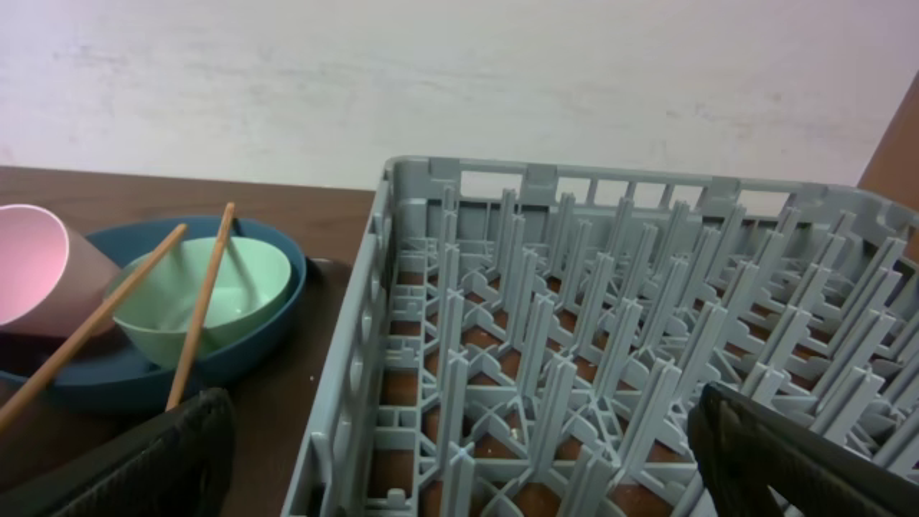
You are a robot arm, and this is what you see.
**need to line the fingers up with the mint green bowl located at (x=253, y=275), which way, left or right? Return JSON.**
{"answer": "left"}

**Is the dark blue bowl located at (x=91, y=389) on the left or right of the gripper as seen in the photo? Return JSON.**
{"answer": "left"}

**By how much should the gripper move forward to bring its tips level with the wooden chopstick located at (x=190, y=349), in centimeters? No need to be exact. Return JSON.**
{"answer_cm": 14}

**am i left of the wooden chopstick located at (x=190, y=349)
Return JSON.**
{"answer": false}

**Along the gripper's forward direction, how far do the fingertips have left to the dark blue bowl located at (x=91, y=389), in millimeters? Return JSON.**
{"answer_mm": 123}

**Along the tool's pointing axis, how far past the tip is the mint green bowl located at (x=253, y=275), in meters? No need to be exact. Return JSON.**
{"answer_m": 0.26}

